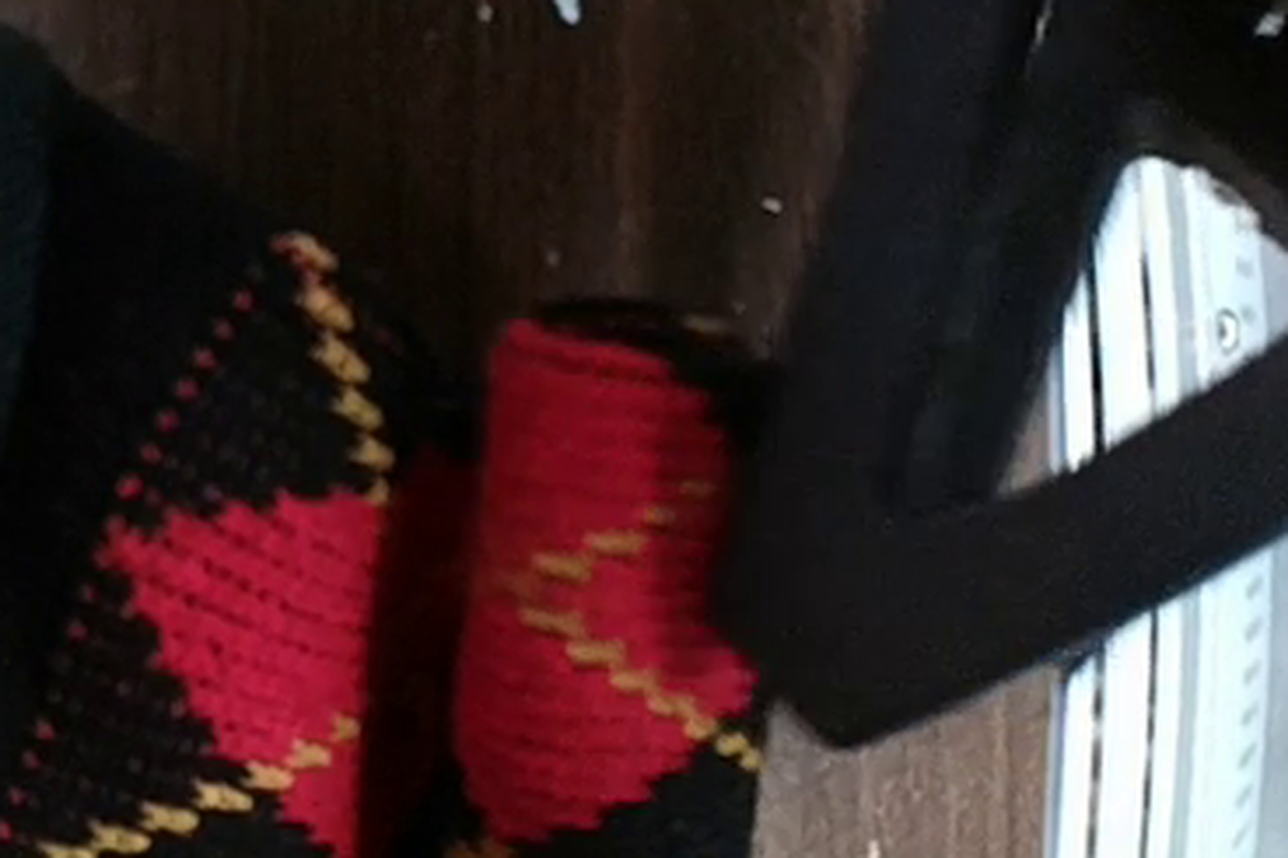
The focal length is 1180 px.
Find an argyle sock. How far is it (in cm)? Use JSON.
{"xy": [610, 733], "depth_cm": 7.4}
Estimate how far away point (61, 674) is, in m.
0.065
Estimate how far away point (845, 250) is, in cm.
7.1
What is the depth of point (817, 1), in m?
0.143
